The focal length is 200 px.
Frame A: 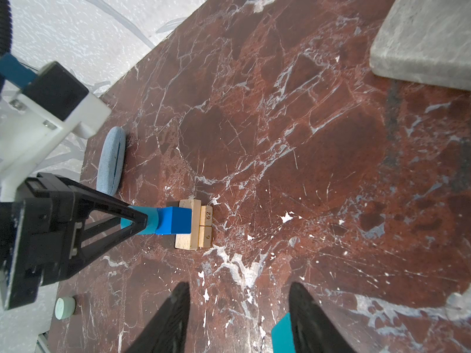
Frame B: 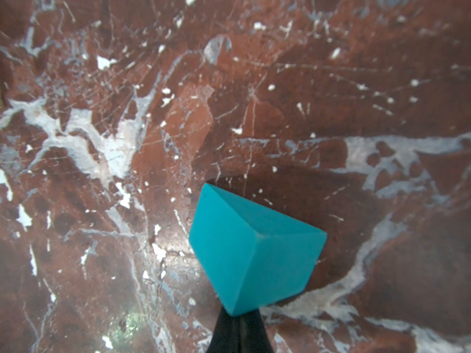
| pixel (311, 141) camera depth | 8.1 cm. |
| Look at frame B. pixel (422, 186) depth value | 7.7 cm. |
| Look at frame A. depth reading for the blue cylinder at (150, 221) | 22.8 cm. |
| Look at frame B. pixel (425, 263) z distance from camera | 8.1 cm. |
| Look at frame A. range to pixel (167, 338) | 6.6 cm. |
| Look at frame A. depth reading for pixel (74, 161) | 71.1 cm. |
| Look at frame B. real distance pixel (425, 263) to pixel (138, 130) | 13.6 cm. |
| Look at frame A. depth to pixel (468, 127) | 14.3 cm. |
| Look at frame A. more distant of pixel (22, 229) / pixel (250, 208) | Pixel (250, 208). |
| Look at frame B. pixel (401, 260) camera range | 8.2 cm. |
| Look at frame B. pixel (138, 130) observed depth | 9.4 cm. |
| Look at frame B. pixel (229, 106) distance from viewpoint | 8.5 cm. |
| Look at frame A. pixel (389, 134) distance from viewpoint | 17.0 cm. |
